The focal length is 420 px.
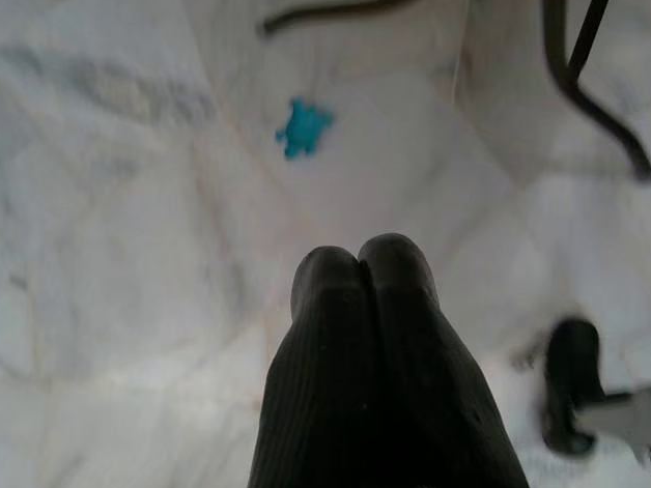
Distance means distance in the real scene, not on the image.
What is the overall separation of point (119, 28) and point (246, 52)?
0.788ft

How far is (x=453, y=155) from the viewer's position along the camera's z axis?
2.127 ft

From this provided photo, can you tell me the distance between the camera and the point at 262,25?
2.225 ft

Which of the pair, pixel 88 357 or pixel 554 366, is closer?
pixel 554 366

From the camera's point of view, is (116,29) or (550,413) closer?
(550,413)

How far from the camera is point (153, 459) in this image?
2.147 ft

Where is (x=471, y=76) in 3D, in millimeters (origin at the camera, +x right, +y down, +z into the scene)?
(230, -265, 654)

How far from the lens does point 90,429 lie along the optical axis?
0.665 meters

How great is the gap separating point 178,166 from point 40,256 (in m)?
0.273

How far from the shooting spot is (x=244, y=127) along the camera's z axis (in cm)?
66.6

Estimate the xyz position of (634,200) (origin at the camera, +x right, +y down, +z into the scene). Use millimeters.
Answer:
(477, -67, 633)

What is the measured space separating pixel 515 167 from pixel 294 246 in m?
0.366

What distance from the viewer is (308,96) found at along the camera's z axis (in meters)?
0.661

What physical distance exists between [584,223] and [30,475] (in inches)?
37.80

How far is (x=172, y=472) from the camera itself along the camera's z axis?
651mm

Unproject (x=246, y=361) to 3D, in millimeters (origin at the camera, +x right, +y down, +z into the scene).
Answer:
(-122, 182, 649)

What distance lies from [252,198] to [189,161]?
121mm

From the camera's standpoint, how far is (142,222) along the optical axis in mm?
672

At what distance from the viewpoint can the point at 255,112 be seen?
2.187 ft

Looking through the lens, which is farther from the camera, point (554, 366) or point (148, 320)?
point (148, 320)

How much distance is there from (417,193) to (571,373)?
1.089 feet
